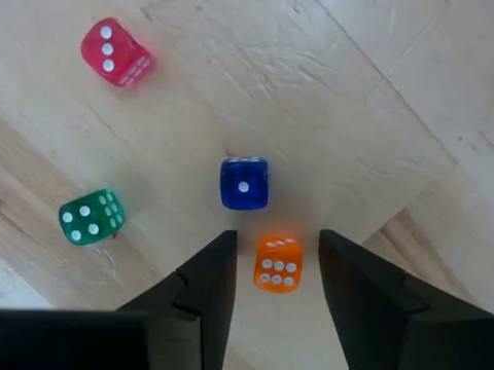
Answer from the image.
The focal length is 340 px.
Shift needed to aim at the red die at pixel [119, 60], excluding any forward motion?
(A) left by 4.5 cm and down by 5.6 cm
(B) right by 4.5 cm and up by 5.6 cm
(C) right by 4.5 cm and down by 5.6 cm
(D) left by 4.5 cm and up by 5.6 cm
D
Determine the left-right offset of the small blue plastic die at pixel [243, 171] from the fingertips. Measure in cm.
left by 1.2 cm
wrist camera vertical offset from the tool axis to the small blue plastic die at pixel [243, 171]
(A) down by 2.6 cm
(B) up by 2.6 cm
B
Required end-effector translation to the small orange die at pixel [278, 268]? Measure in cm.
left by 0.1 cm, down by 0.2 cm and back by 1.2 cm
